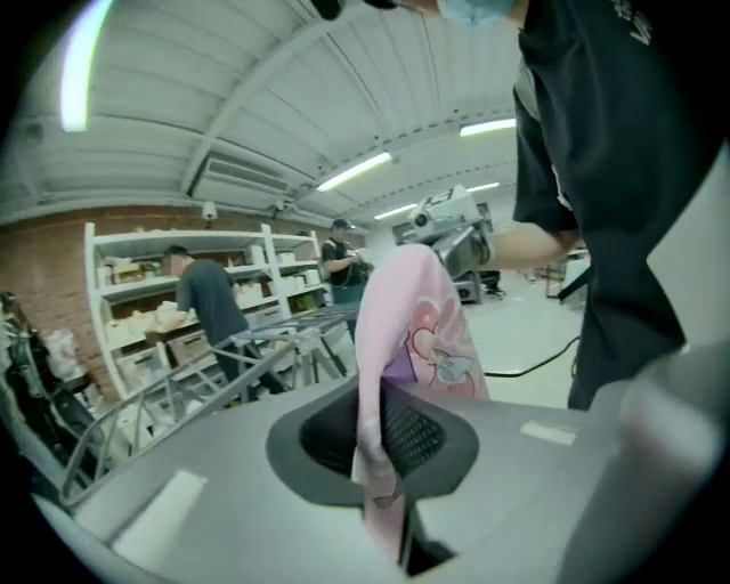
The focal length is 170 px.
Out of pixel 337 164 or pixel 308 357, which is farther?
pixel 337 164

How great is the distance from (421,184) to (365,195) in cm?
138.3

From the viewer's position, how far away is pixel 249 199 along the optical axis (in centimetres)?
215.4

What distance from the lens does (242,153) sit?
1519 millimetres

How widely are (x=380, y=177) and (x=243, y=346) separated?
364.3 centimetres

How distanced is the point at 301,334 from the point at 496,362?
5.591 ft

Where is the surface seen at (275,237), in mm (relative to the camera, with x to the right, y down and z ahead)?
(-1244, -774, 2217)

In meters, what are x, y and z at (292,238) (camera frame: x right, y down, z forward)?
(-1.112, -0.840, 2.518)

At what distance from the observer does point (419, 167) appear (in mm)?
2881

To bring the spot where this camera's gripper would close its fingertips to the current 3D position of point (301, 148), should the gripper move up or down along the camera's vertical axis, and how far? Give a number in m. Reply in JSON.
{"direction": "up", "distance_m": 1.989}

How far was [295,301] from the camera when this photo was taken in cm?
300.1

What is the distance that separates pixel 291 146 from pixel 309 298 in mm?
2345

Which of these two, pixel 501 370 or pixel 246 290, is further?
pixel 246 290

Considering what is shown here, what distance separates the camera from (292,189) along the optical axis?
2.796 metres

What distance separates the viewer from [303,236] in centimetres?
270.8

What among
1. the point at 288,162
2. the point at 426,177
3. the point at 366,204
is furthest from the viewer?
the point at 366,204

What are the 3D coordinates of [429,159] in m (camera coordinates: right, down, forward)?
(1.220, -2.482, 2.612)

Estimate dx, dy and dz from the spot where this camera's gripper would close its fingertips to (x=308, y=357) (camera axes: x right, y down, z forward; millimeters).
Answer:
(-150, 115, 308)

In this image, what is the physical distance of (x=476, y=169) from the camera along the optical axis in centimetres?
302.2

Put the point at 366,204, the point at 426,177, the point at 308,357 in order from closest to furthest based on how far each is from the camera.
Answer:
the point at 308,357 < the point at 426,177 < the point at 366,204

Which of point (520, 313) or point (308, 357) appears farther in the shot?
point (520, 313)

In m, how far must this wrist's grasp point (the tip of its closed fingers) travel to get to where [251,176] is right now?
2.724

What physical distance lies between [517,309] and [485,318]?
0.587 m

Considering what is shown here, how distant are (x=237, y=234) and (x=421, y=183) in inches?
154.09

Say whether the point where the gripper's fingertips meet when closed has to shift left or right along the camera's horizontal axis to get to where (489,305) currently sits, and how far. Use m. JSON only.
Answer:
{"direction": "right", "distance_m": 2.273}

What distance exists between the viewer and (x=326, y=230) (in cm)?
442.6

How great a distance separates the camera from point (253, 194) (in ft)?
6.837
